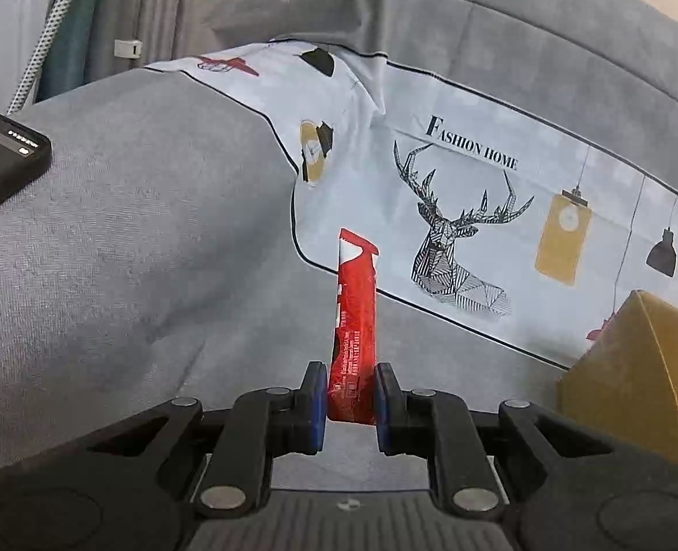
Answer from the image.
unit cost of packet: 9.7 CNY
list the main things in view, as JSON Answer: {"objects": ["black two-finger gripper", "slim red packet", "grey fabric with a printed white panel", "yellowish-brown box-like object", "black device at the left edge"]}
How far does the deer at column 455, row 230 lie from the point of view of this shot (m)? No need to be exact. Number only. Answer: 0.51
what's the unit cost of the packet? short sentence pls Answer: The packet's unit cost is 9.7 CNY.
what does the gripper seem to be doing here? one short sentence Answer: It seems to be picking up or holding a slim red packet over a grey fabric surface.
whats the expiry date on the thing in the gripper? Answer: Can't tell from the photo.
